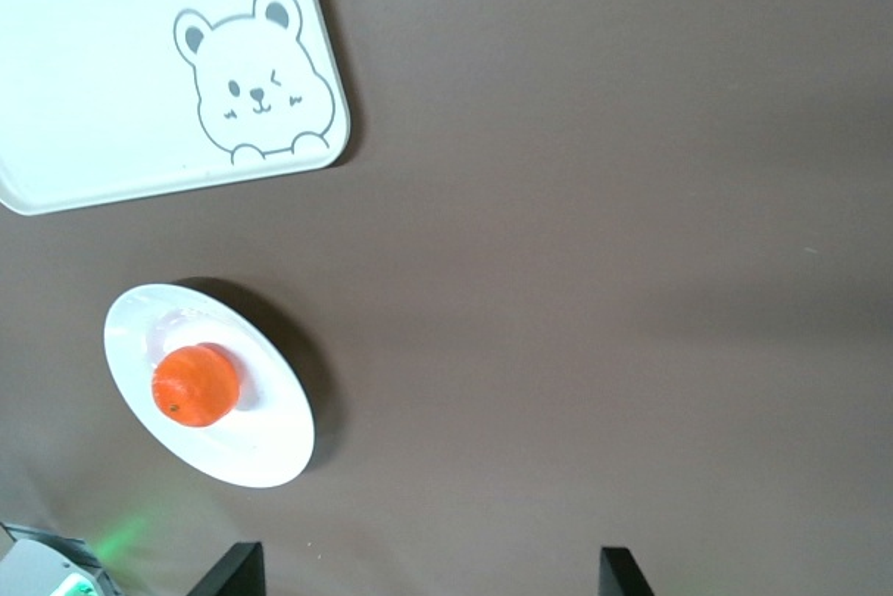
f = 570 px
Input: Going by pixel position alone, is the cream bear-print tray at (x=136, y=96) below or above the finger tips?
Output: above
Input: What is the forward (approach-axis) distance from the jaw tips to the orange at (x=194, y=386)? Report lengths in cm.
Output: around 33.2 cm
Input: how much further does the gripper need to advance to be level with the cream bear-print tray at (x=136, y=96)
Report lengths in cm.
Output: around 29.1 cm
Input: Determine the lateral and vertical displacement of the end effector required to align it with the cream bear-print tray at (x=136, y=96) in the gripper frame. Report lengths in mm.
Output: left 242 mm, then up 221 mm
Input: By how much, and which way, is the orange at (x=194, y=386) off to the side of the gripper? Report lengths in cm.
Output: left 22.9 cm
